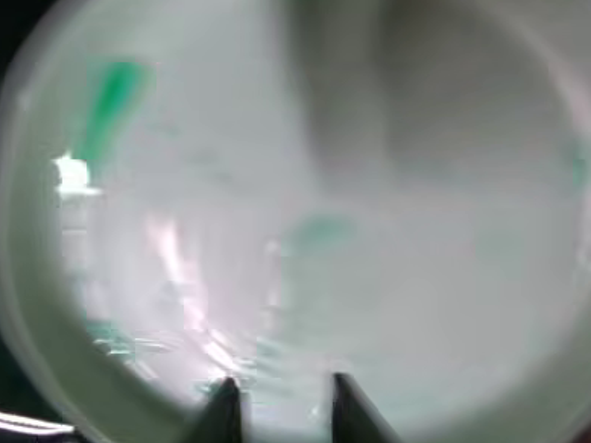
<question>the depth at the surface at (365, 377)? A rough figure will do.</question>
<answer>around 179 millimetres</answer>
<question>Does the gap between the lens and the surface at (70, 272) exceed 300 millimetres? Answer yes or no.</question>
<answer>no</answer>
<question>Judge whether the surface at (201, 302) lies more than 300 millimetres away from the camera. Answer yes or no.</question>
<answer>no</answer>
